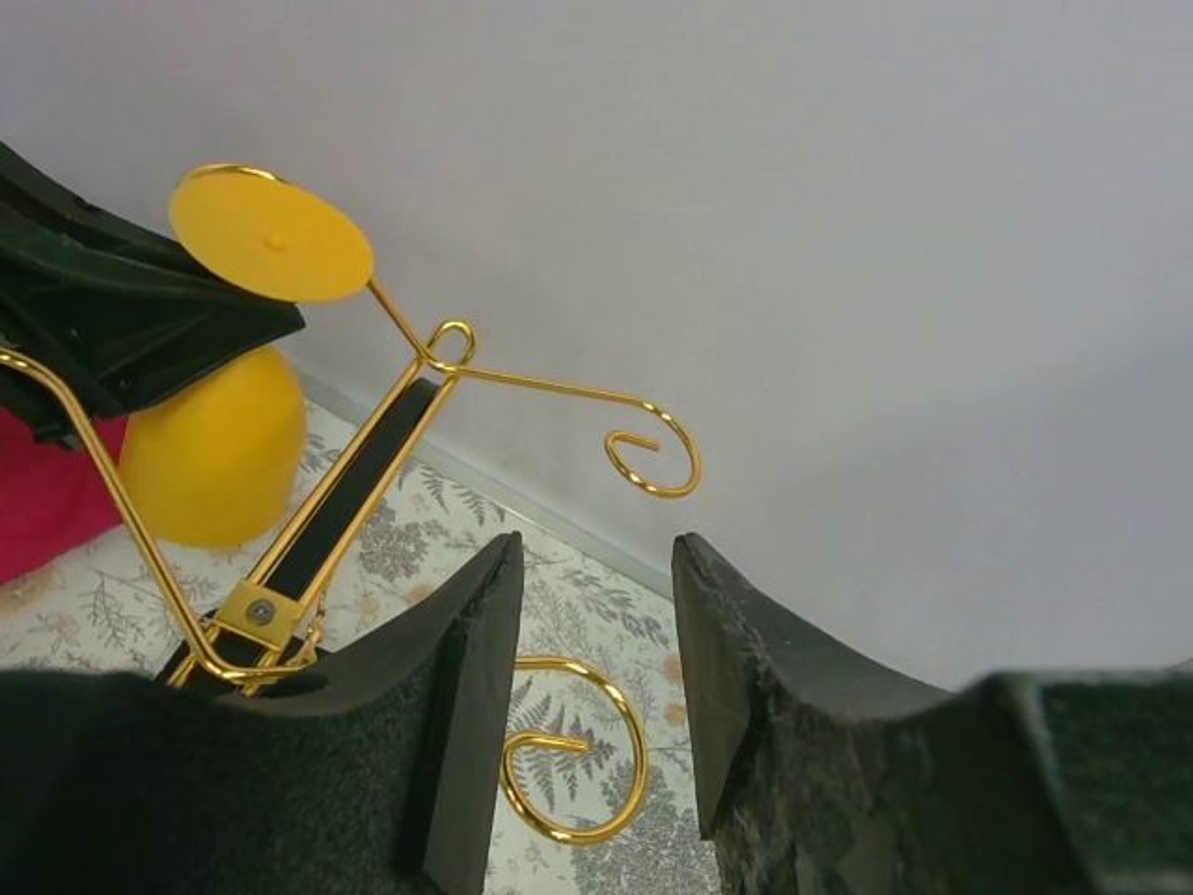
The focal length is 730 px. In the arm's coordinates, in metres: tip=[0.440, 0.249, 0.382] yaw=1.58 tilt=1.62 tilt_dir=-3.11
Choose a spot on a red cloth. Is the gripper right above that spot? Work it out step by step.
Red cloth: at (56, 502)
Spot straight below the gripper: below the picture
Error right in the picture ≈ -0.212 m
Error up in the picture ≈ 0.193 m
Picture right, in the arm's axes = (cos(yaw), sin(yaw)) = (cos(1.58), sin(1.58)) = (-0.009, 1.000)
Picture up, in the arm's axes = (-sin(yaw), cos(yaw)) = (-1.000, -0.009)
Move = error right * picture right + error up * picture up = -0.212 * (-0.009, 1.000) + 0.193 * (-1.000, -0.009) = (-0.191, -0.214) m
Goal = tip + move = (0.440, 0.249) + (-0.191, -0.214) = (0.249, 0.035) m
Distance to move = sqrt((-0.191)^2 + (-0.214)^2) = 0.287 m
Lined up (within 0.02 m)? 0.287 >= 0.02, so no
